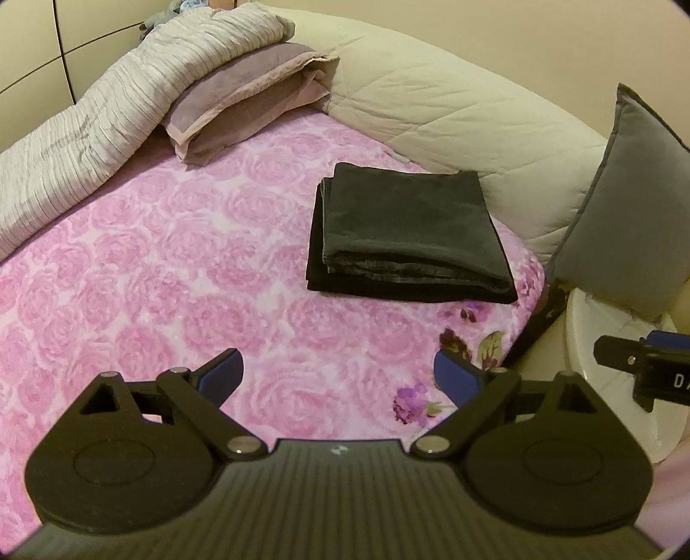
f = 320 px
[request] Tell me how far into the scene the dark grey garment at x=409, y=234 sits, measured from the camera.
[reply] 48.3 centimetres.
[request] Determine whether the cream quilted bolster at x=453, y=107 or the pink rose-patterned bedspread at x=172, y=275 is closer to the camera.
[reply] The pink rose-patterned bedspread.
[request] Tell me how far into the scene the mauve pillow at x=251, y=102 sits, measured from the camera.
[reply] 64.8 centimetres.
